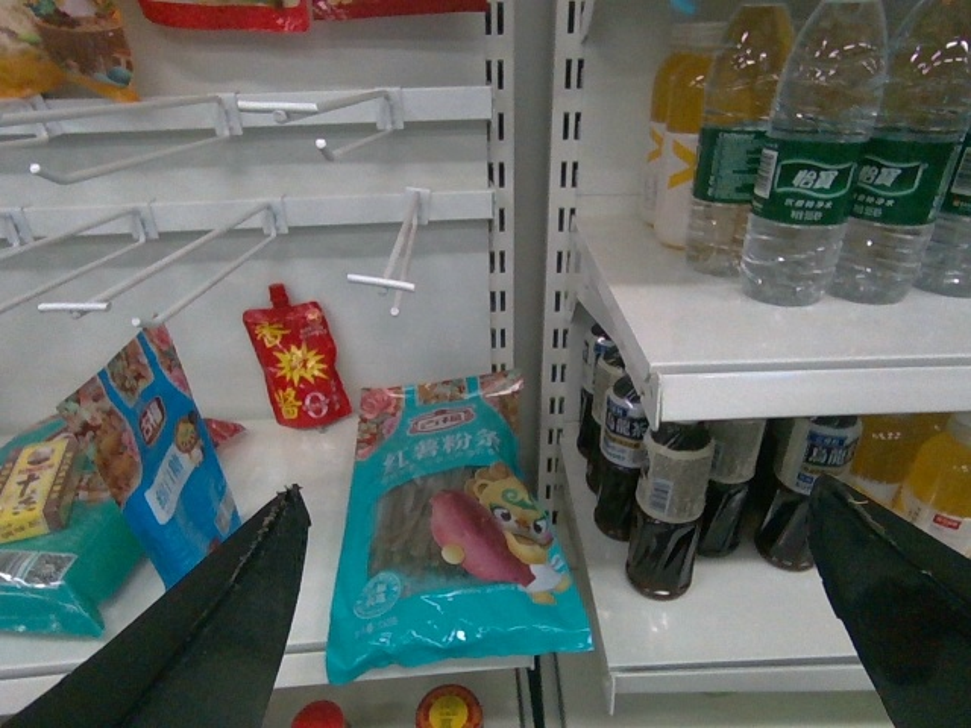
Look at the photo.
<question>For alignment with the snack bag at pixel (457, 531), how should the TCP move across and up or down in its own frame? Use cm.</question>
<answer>left: 4.2 centimetres; down: 31.3 centimetres</answer>
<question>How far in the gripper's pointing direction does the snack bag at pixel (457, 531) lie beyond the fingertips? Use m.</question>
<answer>0.314 metres</answer>
